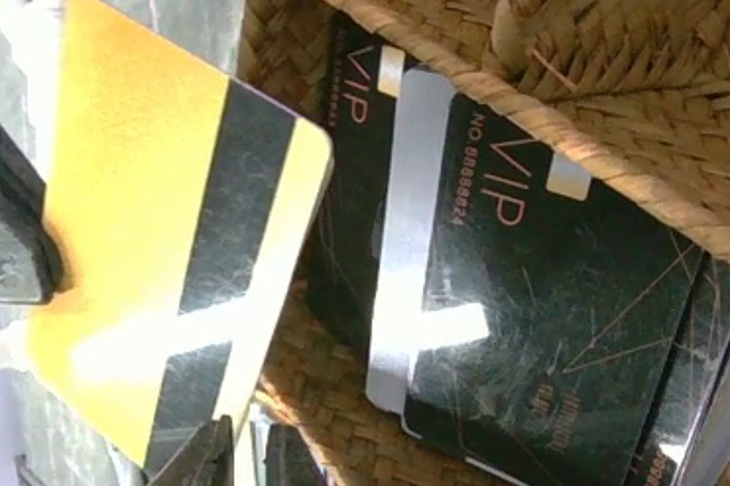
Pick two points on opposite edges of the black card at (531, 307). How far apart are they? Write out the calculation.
Actual size ~ 5.4 cm
Edges: (430, 274), (667, 353)
Apparent size = sqrt((667 - 430)**2 + (353 - 274)**2) = 250 px
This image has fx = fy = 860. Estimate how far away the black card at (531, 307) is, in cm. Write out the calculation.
Distance from the camera = focal length * actual size / apparent size = 860 * 5.4 / 250 = 18.6 cm
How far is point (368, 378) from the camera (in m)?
0.221
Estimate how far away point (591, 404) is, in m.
0.183
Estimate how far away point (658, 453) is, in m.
0.177
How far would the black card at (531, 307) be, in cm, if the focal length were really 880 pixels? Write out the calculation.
Distance from the camera = focal length * actual size / apparent size = 880 * 5.4 / 250 = 19.0 cm
